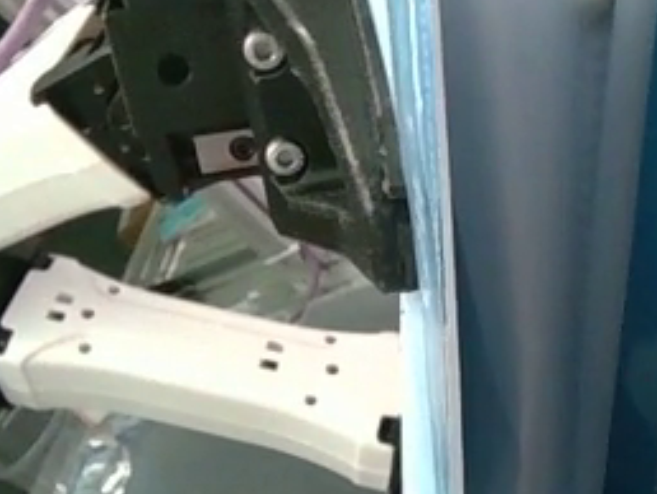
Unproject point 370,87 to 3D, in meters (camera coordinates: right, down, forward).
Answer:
(0.006, -0.022, 0.138)

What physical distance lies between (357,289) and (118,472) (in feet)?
0.837

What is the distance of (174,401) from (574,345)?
0.390 meters

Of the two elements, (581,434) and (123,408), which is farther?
(123,408)

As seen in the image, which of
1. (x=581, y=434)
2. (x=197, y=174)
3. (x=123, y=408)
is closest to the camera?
(x=581, y=434)

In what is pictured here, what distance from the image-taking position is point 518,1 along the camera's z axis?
0.318 ft

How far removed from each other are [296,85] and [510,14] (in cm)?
8.9

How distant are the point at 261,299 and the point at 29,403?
409 mm

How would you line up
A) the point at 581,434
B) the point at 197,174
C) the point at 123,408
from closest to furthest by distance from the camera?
the point at 581,434
the point at 197,174
the point at 123,408

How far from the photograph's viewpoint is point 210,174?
22.0 centimetres

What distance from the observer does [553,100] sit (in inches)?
3.95

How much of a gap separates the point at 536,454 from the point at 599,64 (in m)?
0.042

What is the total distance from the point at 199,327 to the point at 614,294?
392 mm

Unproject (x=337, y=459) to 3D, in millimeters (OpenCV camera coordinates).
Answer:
(5, 99, 469)

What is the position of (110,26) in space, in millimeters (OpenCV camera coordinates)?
(-40, -42, 195)

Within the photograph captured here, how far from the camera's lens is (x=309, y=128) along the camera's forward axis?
7.28 inches

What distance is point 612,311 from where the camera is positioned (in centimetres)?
10.5

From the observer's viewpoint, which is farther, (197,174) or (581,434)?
(197,174)

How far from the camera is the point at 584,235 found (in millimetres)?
104

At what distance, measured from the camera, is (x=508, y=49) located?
0.319 ft

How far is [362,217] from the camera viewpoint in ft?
0.440

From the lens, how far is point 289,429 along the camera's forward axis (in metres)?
0.468
